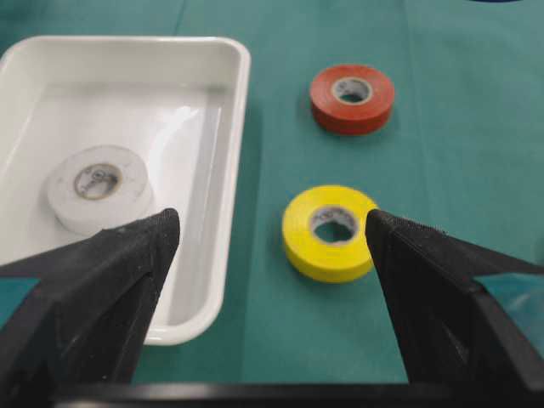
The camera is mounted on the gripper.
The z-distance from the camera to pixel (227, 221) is fifteen inches.
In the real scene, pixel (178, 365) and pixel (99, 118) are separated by ten inches, point to point.
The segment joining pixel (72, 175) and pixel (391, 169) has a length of ten inches.
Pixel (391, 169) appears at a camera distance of eighteen inches.
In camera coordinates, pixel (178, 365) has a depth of fourteen inches.
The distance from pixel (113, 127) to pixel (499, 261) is seventeen inches.
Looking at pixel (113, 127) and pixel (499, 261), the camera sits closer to pixel (499, 261).
